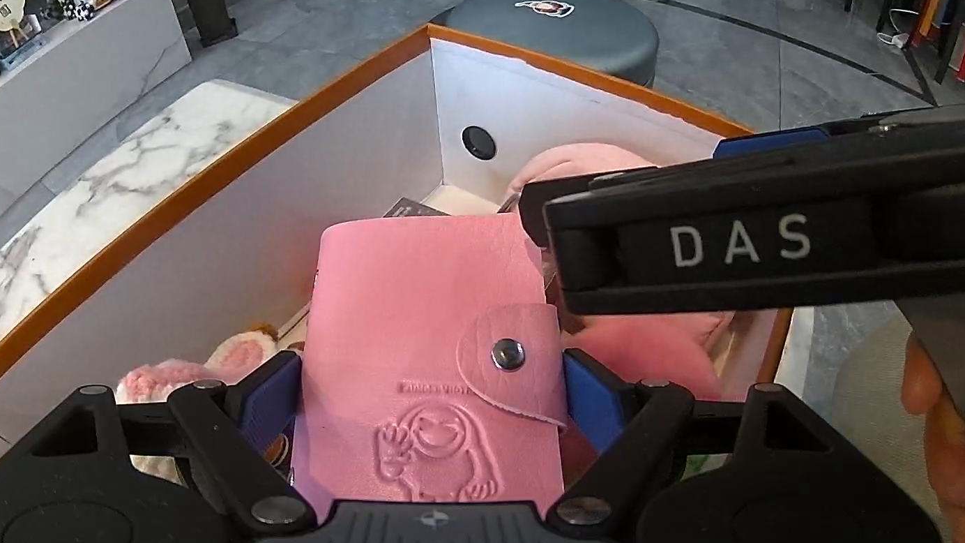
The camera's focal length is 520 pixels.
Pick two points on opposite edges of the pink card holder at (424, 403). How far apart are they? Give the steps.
Real size ≈ 7.0 cm
Edge pixels: (303, 368), (560, 363)
Apparent size = sqrt((560 - 303)^2 + (368 - 363)^2) = 257 px
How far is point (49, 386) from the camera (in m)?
0.156
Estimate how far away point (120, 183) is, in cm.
38.8
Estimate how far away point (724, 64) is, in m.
1.212
